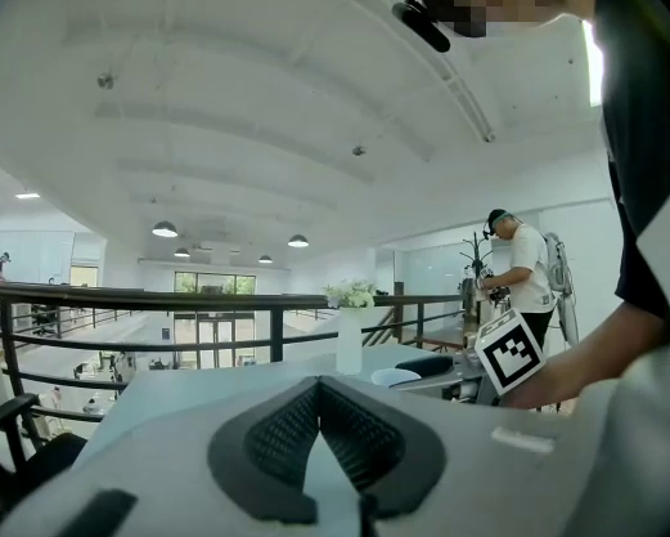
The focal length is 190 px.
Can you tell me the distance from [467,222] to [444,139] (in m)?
1.467

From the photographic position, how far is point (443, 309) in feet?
14.251

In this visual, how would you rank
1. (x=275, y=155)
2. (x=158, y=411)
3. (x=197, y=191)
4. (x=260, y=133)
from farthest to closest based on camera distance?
(x=197, y=191) > (x=275, y=155) > (x=260, y=133) > (x=158, y=411)

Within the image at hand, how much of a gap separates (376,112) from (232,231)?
5092 mm

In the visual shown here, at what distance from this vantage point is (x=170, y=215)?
4.302m

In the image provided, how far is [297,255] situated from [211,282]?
3.053 metres

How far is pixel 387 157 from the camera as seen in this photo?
3549mm

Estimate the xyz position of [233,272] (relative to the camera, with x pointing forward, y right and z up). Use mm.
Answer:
(5707, -3233, -91)

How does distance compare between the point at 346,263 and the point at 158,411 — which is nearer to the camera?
the point at 158,411

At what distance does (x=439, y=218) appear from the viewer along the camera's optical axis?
3.339m

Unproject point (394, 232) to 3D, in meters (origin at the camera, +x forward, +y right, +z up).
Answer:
(4.093, 1.260, 0.771)

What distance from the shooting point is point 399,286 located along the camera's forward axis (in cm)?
391.4

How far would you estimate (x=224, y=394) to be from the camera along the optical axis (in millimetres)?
423

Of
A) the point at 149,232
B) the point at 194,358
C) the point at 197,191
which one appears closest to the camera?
the point at 197,191

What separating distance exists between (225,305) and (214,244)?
19.138ft

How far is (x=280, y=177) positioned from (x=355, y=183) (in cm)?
170.8

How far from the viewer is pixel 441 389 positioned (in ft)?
0.650

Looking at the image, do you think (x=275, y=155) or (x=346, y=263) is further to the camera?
(x=346, y=263)

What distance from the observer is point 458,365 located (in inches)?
8.84

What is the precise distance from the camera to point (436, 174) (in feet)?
11.133

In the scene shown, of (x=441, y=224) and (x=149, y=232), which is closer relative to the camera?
(x=441, y=224)

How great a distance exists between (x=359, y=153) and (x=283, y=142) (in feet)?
5.128

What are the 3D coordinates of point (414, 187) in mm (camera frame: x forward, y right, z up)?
(3778, 1642, 1665)
